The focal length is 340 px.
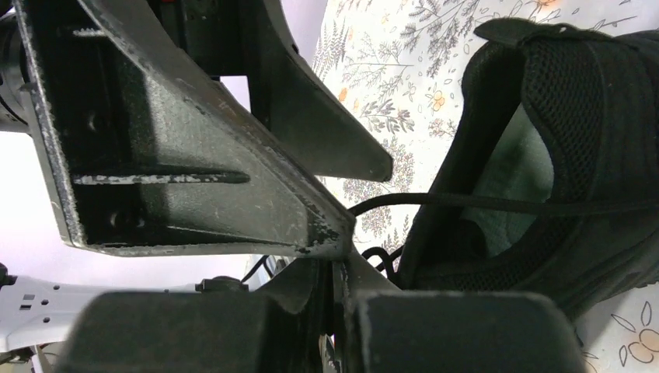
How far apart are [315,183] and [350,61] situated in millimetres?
386

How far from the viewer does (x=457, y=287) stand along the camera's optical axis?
5.15 inches

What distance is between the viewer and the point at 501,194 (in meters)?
0.16

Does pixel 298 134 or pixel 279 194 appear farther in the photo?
pixel 298 134

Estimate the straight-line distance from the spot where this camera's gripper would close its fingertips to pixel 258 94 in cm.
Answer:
7.8

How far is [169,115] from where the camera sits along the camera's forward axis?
0.319ft

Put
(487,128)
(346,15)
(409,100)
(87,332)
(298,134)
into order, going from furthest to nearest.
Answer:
1. (346,15)
2. (409,100)
3. (298,134)
4. (487,128)
5. (87,332)

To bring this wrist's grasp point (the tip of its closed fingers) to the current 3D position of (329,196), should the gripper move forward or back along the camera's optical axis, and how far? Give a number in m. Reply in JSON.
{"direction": "back", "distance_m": 0.051}

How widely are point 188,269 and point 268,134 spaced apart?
2.502 feet

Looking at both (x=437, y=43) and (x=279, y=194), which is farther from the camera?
(x=437, y=43)

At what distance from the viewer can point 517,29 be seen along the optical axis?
0.320 feet

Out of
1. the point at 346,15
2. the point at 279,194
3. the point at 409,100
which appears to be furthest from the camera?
the point at 346,15

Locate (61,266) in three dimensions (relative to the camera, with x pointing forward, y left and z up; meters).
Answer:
(0.649, 0.531, -0.150)

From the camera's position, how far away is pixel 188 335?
0.03 meters

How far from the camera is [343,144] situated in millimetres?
165

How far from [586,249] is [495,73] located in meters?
0.07

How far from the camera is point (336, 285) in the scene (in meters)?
0.08

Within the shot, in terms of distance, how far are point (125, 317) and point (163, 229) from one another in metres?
0.09

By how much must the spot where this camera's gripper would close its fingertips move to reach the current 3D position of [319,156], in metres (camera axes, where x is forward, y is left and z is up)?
(0.021, 0.006, 0.035)

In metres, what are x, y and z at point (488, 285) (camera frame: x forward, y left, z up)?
(0.124, -0.058, -0.035)

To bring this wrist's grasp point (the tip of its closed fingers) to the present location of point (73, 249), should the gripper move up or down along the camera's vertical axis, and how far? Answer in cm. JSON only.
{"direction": "down", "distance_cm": 9.7}

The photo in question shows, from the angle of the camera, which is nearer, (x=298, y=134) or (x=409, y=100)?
(x=298, y=134)

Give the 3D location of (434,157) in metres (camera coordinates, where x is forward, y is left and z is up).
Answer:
(0.285, -0.087, 0.028)

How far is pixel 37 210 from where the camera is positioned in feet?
1.95

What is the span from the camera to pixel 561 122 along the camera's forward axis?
0.10m

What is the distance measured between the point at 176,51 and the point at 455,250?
0.442 ft

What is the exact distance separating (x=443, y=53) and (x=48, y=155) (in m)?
0.28
